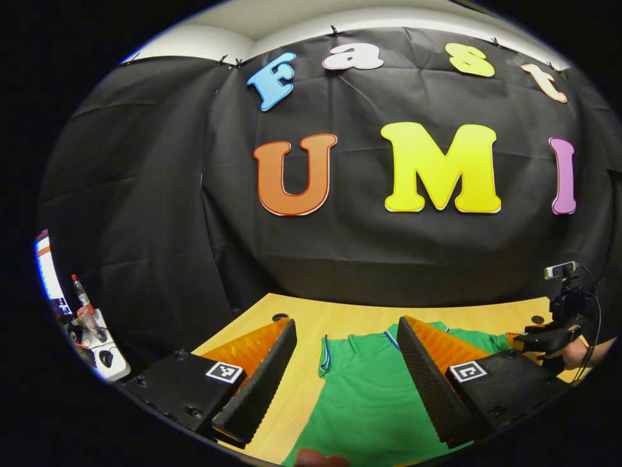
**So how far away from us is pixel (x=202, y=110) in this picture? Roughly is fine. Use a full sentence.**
The distance between the lens and pixel (x=202, y=110) is 67 cm.

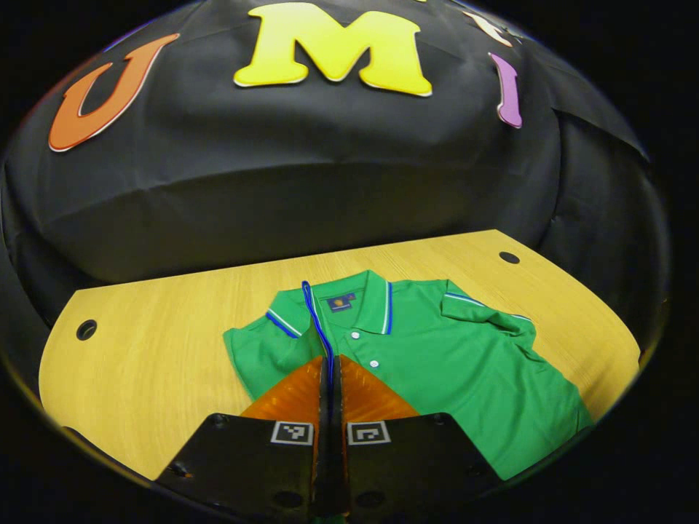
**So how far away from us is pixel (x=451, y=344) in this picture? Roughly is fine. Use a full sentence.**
The distance between the lens and pixel (x=451, y=344) is 22 cm.

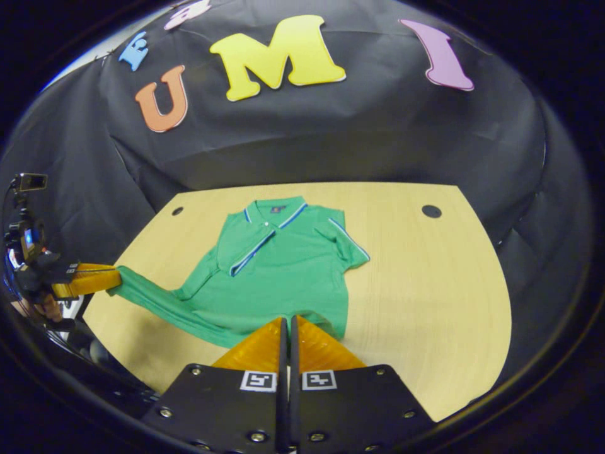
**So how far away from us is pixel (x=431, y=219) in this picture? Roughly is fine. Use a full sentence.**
The distance between the lens and pixel (x=431, y=219) is 44 cm.

